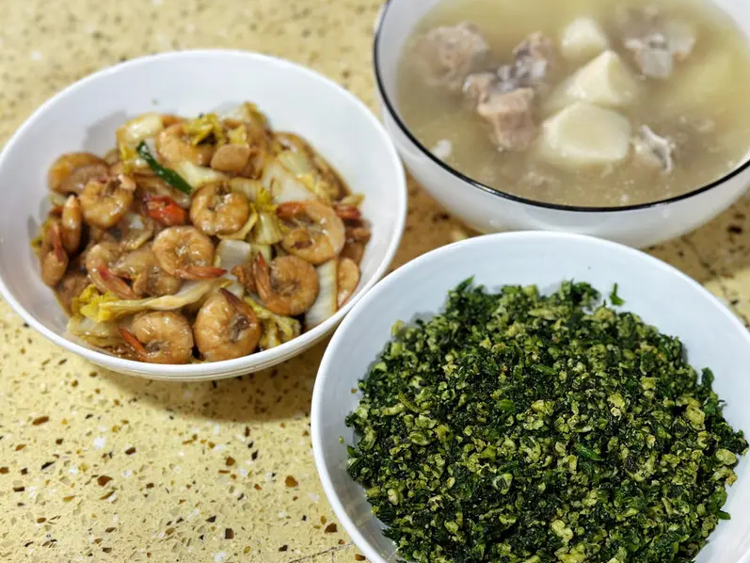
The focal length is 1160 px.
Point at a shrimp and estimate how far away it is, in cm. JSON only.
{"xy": [160, 337], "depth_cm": 49.9}
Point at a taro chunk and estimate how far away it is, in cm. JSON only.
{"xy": [585, 136], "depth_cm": 54.7}
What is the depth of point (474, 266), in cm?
52.1
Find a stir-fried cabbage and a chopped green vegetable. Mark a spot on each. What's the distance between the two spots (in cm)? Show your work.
Stir-fried cabbage: pixel (137, 306), depth ≈ 50.6 cm
Chopped green vegetable: pixel (163, 170), depth ≈ 54.0 cm
Gap in the image plane ≈ 6.3 cm
Depth gap = 54.0 - 50.6 = 3.4 cm
Straight-line distance = √(gap in the image plane² + depth gap²) = √(6.3² + 3.4²) = 7.2 cm
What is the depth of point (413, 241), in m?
0.594
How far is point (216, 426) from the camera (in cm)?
53.2
